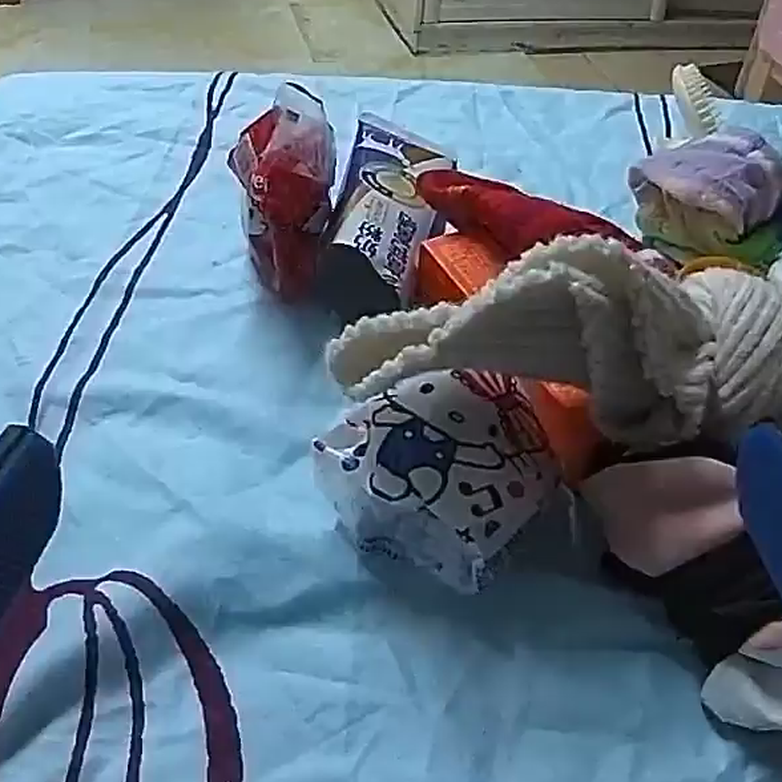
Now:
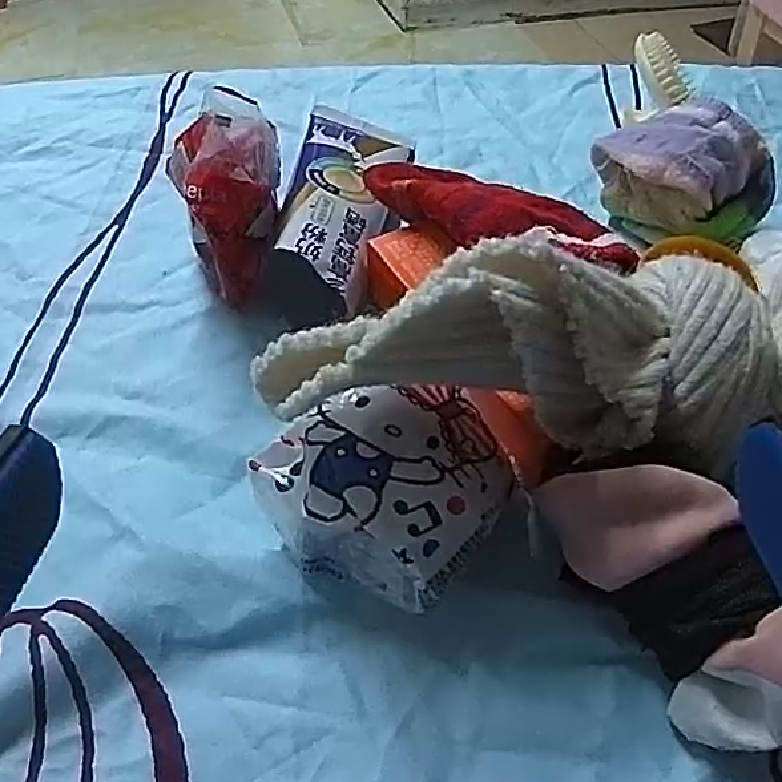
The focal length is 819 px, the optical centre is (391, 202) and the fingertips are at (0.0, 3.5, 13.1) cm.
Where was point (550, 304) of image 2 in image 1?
[618, 300]
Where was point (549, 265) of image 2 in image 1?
[621, 263]
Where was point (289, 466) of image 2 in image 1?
[354, 446]
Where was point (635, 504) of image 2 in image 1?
[685, 493]
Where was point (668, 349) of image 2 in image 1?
[714, 352]
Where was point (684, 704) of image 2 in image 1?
[720, 686]
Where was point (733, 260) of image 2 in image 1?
[767, 278]
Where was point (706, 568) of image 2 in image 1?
[745, 558]
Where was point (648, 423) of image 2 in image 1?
[696, 420]
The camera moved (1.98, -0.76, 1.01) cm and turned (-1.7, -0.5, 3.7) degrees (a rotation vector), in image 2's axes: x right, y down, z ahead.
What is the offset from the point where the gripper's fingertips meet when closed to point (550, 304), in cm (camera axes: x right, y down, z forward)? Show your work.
Match in image 1: (618, 300)
Lens distortion: small
With the camera's turn undone = (618, 300) rotated by (1.7, 0.5, -3.7) degrees = (630, 261)
Shift in x = 630 - 550 = 80 px
Pixels from centre = 630 - 391 = 239 px
Depth = (focal length * move right - pixels from centre * move ahead) / shift = (819 * 1.98 - 239 * 1.01) / 80 = (1621.62 - 241.39) / 80 = 1380.23 / 80 = 17.3 cm
Right of the camera = (x - centre x) * depth / focal length = (550 - 391) * 17.3 / 819 = 3.4 cm
Down from the camera = (y - centre y) * depth / focal length = (304 - 202) * 17.3 / 819 = 2.2 cm
Offset = (right, down, depth) - fingertips = (3.4, 2.2, 17.3) - (0.0, 3.5, 13.1) = (3.4, -1.3, 4.2) cm
Between the fingers? no
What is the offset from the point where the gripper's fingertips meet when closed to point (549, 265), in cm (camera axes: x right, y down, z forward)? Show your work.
Match in image 1: (621, 263)
Lens distortion: small
With the camera's turn undone = (621, 263) rotated by (1.7, 0.5, -3.7) degrees = (631, 224)
Shift in x = 631 - 549 = 82 px
Pixels from centre = 631 - 391 = 240 px
Depth = (focal length * move right - pixels from centre * move ahead) / shift = (819 * 1.98 - 240 * 1.01) / 82 = (1621.62 - 242.4) / 82 = 1379.22 / 82 = 16.8 cm
Right of the camera = (x - centre x) * depth / focal length = (549 - 391) * 16.8 / 819 = 3.2 cm
Down from the camera = (y - centre y) * depth / focal length = (265 - 202) * 16.8 / 819 = 1.3 cm
Offset = (right, down, depth) - fingertips = (3.2, 1.3, 16.8) - (0.0, 3.5, 13.1) = (3.2, -2.2, 3.7) cm
Between the fingers? no
